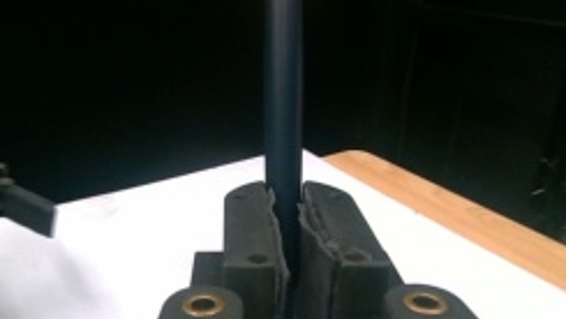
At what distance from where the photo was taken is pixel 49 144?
79.5 centimetres

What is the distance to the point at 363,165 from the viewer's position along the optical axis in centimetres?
65.9

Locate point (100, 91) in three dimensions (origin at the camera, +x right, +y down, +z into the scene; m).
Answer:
(-0.306, -0.114, 0.826)

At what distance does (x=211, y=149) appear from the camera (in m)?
0.998

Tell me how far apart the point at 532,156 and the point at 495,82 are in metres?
0.242

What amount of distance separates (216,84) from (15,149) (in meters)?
0.378

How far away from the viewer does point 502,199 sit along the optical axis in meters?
1.609

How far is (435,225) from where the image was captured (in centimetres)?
48.6

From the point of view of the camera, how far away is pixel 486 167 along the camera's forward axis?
1611mm

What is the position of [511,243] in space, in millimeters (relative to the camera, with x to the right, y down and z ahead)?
(217, 81, 492)

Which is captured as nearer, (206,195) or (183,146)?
(206,195)

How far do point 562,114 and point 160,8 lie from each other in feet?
4.369

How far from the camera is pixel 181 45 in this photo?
35.28 inches

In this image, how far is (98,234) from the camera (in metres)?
0.451

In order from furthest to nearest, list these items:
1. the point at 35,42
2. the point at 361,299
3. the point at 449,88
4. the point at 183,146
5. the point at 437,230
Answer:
the point at 449,88, the point at 183,146, the point at 35,42, the point at 437,230, the point at 361,299

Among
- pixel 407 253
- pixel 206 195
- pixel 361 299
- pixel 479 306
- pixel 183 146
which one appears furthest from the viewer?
pixel 183 146

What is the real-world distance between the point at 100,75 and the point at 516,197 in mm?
1294

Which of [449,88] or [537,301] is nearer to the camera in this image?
[537,301]

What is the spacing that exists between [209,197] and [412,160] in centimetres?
118.2

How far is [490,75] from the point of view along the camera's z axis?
60.16 inches

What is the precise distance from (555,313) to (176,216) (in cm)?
33.0

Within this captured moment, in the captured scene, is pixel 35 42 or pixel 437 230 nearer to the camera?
pixel 437 230

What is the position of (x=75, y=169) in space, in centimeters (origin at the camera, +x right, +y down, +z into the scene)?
(-35.7, 1.8, 83.5)
